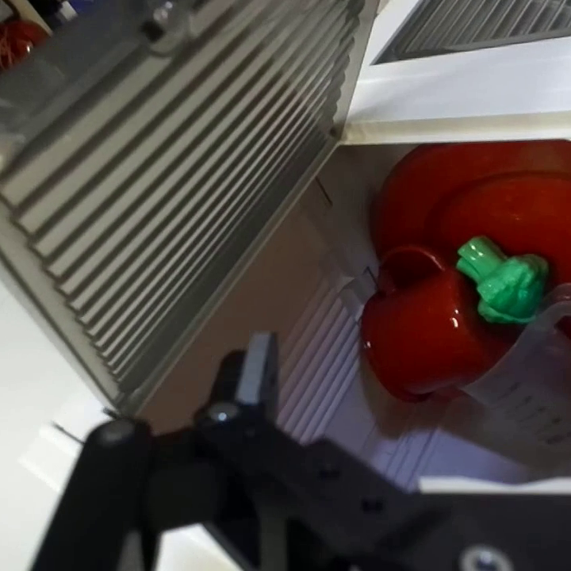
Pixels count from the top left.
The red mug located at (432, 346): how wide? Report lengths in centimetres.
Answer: Around 9.7 cm
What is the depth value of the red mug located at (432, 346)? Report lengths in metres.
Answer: Around 0.399 m
